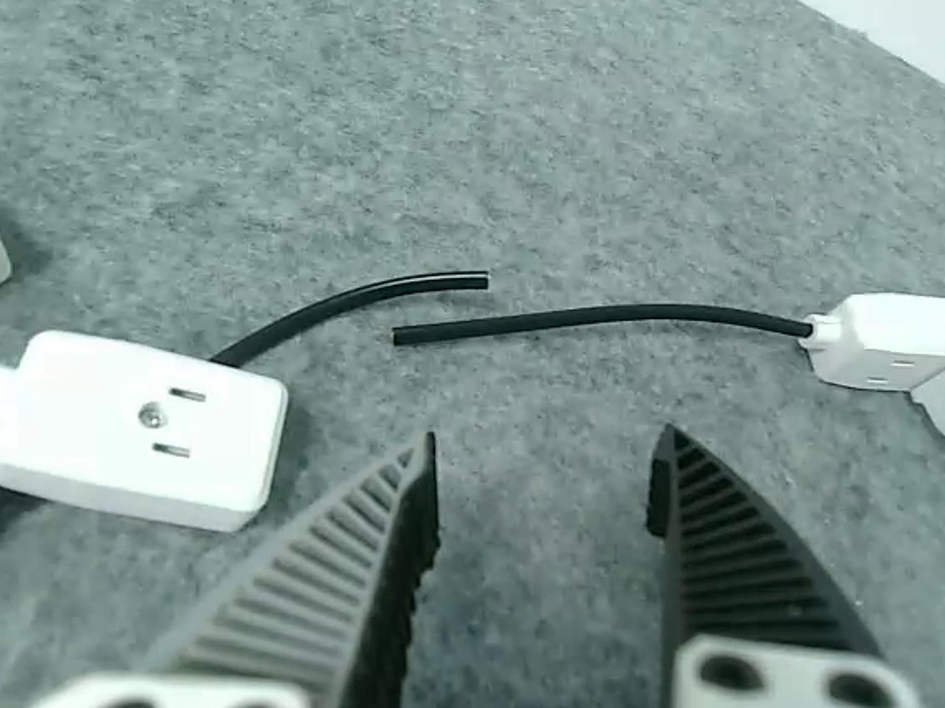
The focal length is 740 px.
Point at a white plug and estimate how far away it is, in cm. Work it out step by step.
Location: (110, 425)
Edges: (113, 511), (146, 347)
Size in pixels = √((146 − 113)² + (511 − 347)²) = 167 px
Actual size ≈ 3.1 cm
Depth = focal length × actual size ÷ size in pixels = 740 × 3.1 ÷ 167 = 13.7 cm
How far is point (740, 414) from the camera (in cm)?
19.3
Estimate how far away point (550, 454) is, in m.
0.17
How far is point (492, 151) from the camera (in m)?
0.21
